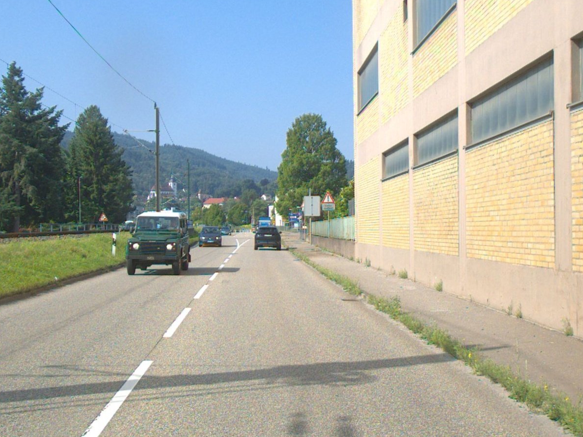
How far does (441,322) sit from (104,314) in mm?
5797

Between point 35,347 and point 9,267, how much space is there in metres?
9.72

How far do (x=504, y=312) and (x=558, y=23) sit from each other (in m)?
4.56

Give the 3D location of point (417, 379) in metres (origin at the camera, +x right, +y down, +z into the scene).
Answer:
(1.29, 1.57, 8.11)

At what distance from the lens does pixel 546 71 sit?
1194cm

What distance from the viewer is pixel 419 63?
20.3m

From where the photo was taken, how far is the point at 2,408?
21.5ft

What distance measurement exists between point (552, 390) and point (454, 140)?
11.1 meters

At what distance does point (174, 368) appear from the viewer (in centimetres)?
851

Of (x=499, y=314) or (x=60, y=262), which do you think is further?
(x=60, y=262)

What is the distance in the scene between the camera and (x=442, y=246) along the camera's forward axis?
18.1 meters

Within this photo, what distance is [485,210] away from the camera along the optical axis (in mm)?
14626

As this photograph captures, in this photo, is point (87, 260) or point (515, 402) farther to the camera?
point (87, 260)

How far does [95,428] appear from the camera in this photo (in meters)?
5.89

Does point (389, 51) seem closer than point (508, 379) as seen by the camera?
No

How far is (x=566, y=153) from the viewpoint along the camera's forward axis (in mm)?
10904

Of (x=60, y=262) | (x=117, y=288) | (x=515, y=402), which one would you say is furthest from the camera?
(x=60, y=262)

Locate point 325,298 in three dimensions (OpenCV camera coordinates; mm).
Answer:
(747, 1673, 17248)

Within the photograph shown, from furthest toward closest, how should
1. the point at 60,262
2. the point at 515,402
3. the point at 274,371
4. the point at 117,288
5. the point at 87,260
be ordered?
the point at 87,260
the point at 60,262
the point at 117,288
the point at 274,371
the point at 515,402

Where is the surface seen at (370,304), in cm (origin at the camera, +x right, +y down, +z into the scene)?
(161, 167, 1611)

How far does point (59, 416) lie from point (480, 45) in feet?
36.7

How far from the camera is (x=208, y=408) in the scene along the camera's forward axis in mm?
6732

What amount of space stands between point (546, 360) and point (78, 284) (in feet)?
48.5
